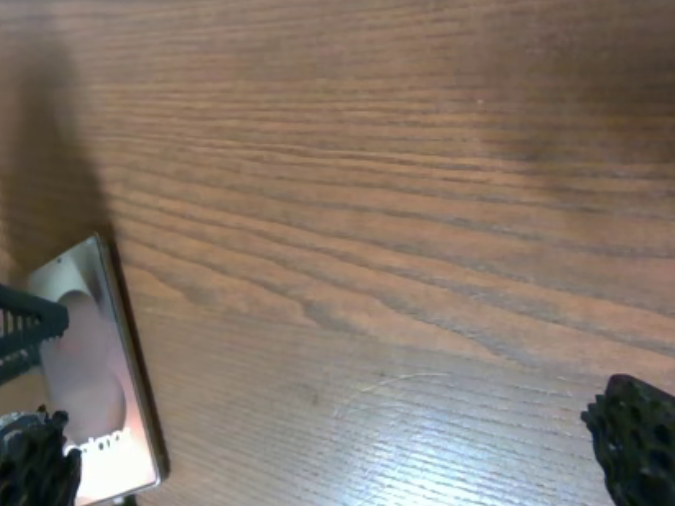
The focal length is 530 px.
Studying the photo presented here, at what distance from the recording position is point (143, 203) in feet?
1.106

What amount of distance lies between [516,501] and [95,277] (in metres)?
0.268

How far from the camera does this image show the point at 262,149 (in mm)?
301

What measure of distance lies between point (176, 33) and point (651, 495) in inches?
13.75

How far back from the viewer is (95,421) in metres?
0.322

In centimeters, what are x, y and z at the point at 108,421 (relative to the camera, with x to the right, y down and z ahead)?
(-14.0, 10.3, 31.7)

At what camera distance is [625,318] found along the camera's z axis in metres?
0.217

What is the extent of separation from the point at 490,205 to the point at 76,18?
0.340 metres

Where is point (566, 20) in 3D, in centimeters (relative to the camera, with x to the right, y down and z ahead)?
(10.1, -10.3, 23.8)

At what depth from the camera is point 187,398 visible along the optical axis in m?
0.306

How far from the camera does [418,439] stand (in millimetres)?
247

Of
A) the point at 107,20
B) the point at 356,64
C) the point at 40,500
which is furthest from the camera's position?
the point at 107,20

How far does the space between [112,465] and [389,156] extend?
24.2 cm

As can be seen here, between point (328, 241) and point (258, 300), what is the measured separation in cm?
5.3

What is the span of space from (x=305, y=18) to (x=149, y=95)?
12.0 centimetres

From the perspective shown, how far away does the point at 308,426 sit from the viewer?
0.890ft

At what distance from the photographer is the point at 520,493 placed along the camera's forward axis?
0.226 meters

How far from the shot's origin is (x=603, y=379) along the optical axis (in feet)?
0.715

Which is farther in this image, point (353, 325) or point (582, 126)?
point (353, 325)

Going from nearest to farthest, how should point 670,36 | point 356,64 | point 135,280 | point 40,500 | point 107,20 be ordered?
point 40,500, point 670,36, point 356,64, point 135,280, point 107,20

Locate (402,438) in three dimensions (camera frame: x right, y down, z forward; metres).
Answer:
(0.030, 0.086, 0.250)

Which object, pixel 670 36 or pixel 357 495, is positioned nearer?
pixel 670 36
